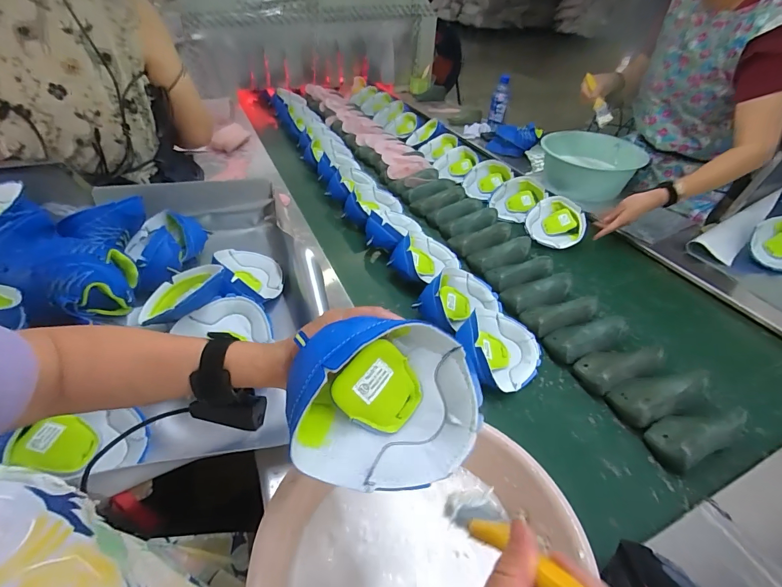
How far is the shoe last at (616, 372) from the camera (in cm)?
70.3
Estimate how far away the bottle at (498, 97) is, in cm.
159.9
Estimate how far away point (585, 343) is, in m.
0.73
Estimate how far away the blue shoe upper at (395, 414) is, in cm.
35.0
